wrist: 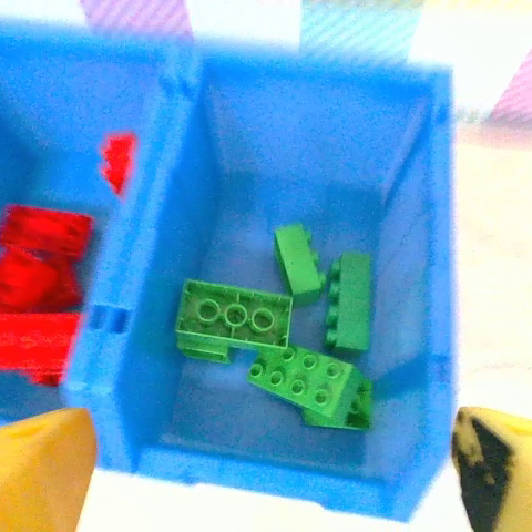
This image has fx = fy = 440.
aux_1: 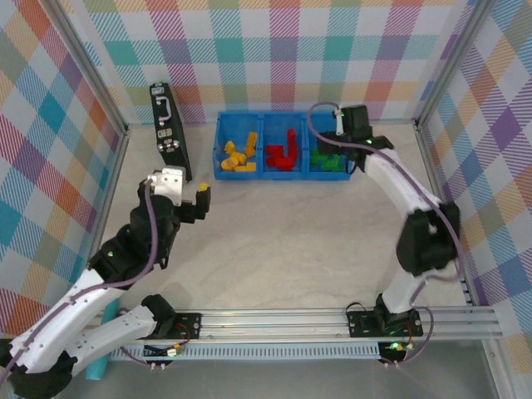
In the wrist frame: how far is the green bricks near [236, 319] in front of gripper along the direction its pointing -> 14.6 centimetres
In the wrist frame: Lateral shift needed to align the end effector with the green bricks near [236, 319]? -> left 2.0 centimetres
